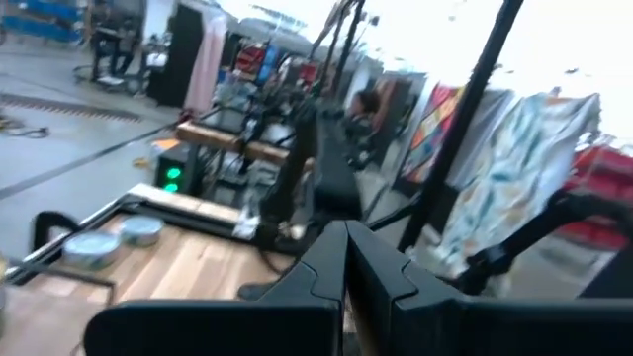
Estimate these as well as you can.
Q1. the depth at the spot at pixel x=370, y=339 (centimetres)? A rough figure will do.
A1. around 8 cm

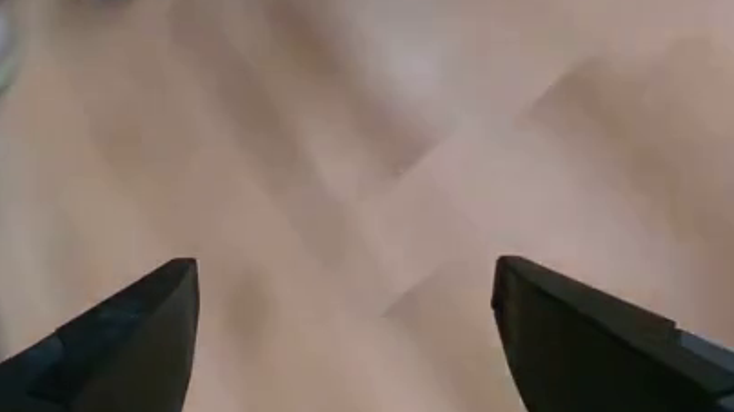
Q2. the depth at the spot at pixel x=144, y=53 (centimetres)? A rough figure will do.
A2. around 43 cm

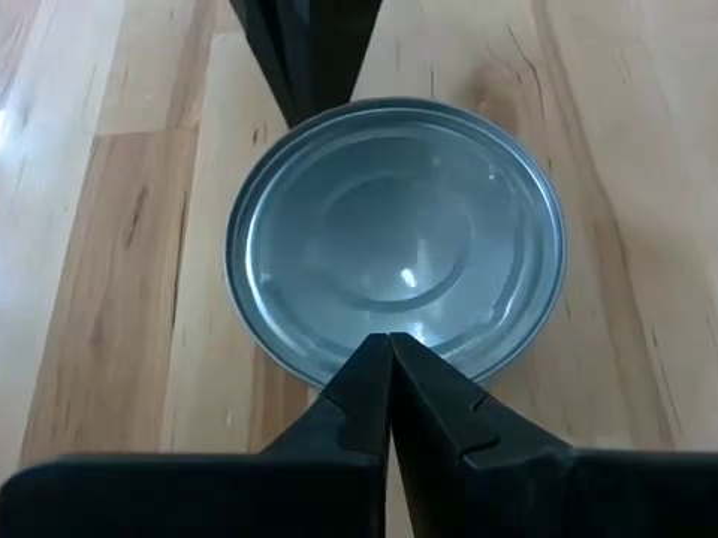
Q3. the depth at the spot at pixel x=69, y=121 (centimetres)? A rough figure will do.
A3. around 19 cm

